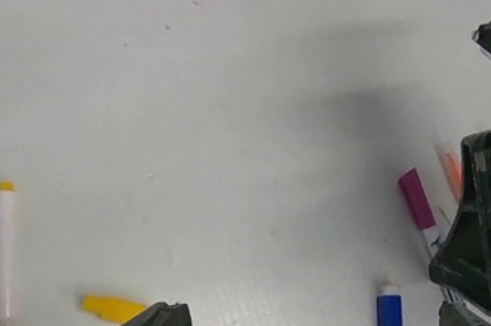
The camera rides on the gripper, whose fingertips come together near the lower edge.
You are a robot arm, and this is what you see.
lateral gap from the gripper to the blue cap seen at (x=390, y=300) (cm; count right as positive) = 4.9
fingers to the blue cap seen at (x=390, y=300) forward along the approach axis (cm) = 12.8
